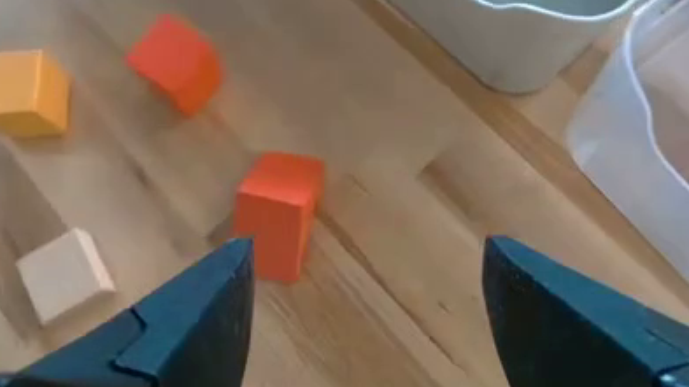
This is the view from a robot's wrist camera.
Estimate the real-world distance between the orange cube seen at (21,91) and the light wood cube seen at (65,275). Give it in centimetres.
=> Roughly 8.4 centimetres in a straight line.
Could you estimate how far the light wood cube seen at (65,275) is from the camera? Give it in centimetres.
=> 24.3 centimetres or so.
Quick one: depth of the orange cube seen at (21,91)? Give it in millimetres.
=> I'd estimate 252 millimetres.
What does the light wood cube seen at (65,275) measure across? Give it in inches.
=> Something like 1.3 inches.
